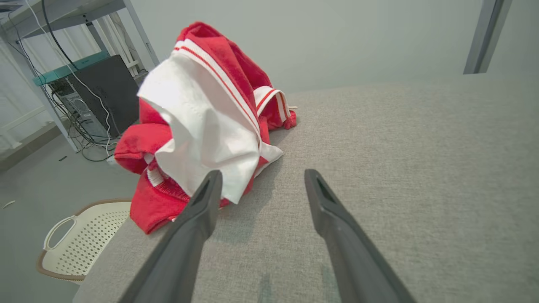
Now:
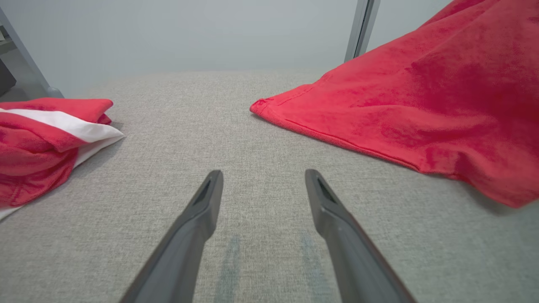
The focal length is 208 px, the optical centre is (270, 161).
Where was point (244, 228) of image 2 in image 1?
[436, 248]
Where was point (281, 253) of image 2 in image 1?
[485, 277]
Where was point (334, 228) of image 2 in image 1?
on the gripper
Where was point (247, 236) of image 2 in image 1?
[442, 256]
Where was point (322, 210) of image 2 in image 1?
on the gripper
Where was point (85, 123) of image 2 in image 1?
[270, 145]
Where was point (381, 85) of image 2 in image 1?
out of view
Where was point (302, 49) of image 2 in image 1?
[413, 55]
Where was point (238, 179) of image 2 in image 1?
[412, 198]
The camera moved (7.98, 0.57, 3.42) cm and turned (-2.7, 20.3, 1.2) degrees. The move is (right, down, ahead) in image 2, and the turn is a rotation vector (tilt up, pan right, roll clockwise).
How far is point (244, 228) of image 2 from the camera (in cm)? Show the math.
Match in image 1: (436, 248)
Lens distortion: too large to triangulate
Depth ≈ 14.3 cm
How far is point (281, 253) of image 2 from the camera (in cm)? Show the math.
Match in image 1: (485, 277)
Lens distortion: too large to triangulate
Depth ≈ 13.3 cm
